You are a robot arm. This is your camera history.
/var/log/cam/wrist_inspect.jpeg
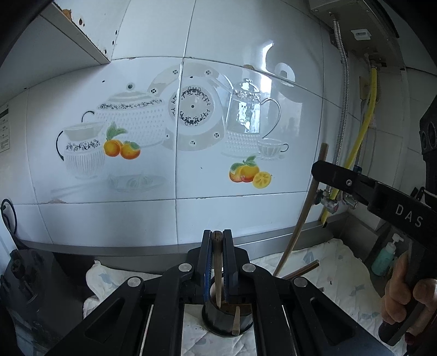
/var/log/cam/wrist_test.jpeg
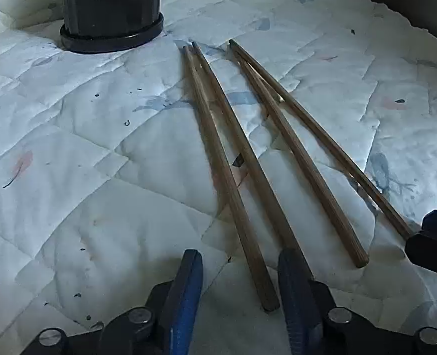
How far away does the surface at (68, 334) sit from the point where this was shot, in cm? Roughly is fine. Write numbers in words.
ten centimetres
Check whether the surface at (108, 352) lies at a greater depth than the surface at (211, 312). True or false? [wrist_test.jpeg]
false
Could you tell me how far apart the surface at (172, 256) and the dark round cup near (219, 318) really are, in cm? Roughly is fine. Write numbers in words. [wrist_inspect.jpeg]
sixteen centimetres
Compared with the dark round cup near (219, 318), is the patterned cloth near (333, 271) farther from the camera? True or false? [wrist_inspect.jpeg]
true
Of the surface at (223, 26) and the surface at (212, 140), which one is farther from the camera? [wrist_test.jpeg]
the surface at (223, 26)
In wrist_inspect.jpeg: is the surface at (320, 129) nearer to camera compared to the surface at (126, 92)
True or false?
false
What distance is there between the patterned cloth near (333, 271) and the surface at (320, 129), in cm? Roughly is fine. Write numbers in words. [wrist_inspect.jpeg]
forty-two centimetres
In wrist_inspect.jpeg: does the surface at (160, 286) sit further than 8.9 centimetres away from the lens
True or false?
false
